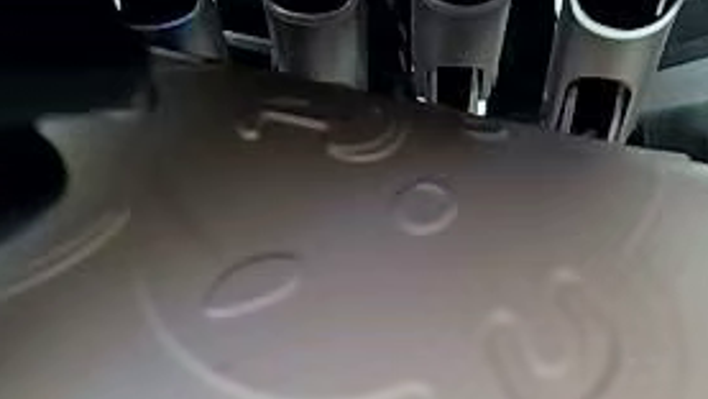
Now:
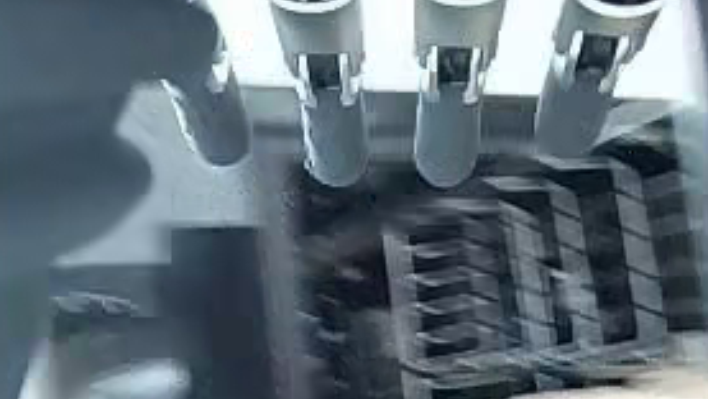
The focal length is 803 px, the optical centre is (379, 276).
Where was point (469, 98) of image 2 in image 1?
moved
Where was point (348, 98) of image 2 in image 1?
moved
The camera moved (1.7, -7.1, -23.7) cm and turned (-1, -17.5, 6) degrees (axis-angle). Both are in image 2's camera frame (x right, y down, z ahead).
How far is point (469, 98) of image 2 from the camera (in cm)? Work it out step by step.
Match in image 1: it moved, so can't triangulate
Depth by eye: about 15.1 cm
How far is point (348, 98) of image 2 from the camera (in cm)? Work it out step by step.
Match in image 1: it moved, so can't triangulate
Depth by eye: about 14.9 cm
